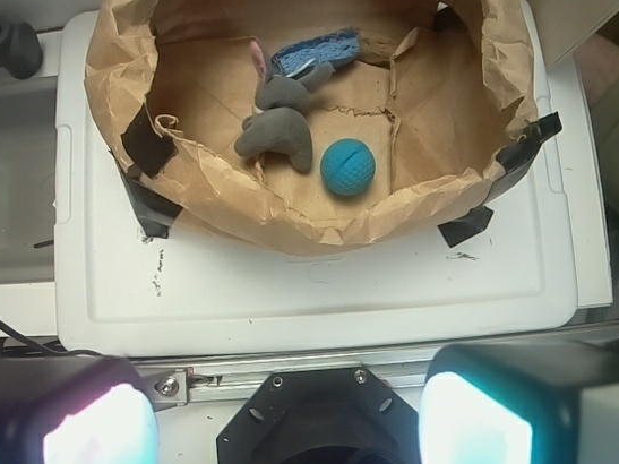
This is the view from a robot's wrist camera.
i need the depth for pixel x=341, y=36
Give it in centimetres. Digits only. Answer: 29.0
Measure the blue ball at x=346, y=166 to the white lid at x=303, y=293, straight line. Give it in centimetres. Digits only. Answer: 9.9
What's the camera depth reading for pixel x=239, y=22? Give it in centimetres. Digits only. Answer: 29.7
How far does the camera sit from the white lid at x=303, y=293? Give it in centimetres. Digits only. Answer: 28.6
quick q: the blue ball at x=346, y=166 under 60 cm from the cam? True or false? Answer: true
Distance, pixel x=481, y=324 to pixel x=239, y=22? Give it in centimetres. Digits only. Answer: 30.6
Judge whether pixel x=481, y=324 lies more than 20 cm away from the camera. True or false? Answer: true
